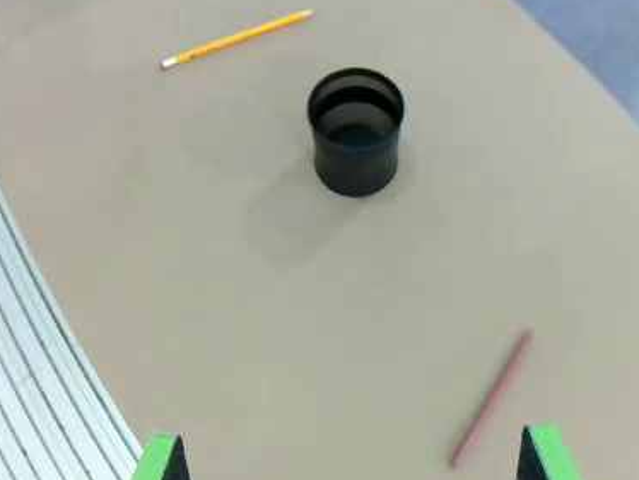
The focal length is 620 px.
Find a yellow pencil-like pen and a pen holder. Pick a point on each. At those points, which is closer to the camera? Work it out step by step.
Yellow pencil-like pen: at (303, 14), depth ≈ 65.8 cm
Pen holder: at (356, 108), depth ≈ 56.6 cm
Depths: 56.6 < 65.8
Closer to the camera: pen holder
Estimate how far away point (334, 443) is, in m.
0.53
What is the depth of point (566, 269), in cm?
56.8
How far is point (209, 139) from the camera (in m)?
0.62
